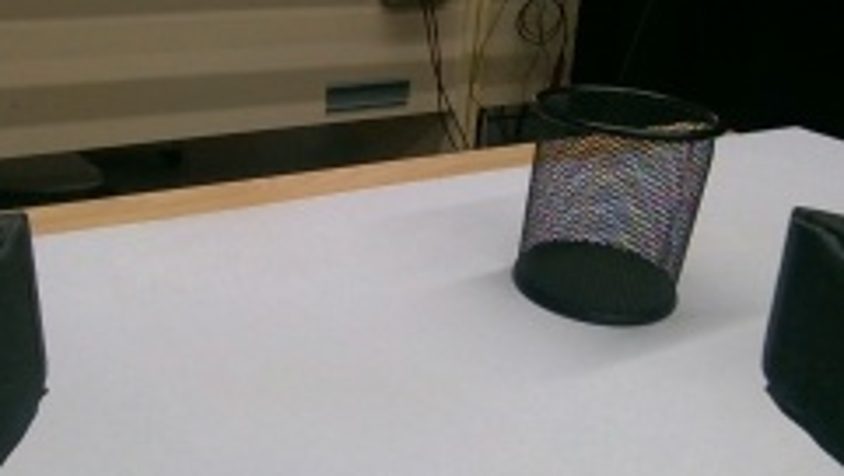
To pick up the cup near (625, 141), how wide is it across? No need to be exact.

around 8 centimetres

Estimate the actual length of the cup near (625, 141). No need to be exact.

around 12 centimetres

